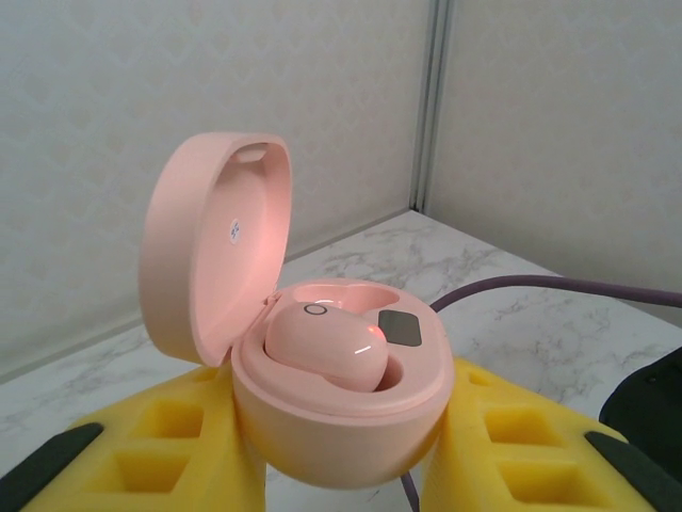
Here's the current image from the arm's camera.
Q1. Estimate the distance between the camera and the pink earbud @ [330, 341].
A1. 66 mm

Q2. I want to know how far the pink charging case @ [216, 226] is from the camera.
A2. 78 mm

Q3. how long the pink earbud @ [330, 341] is?
A3. 21 mm

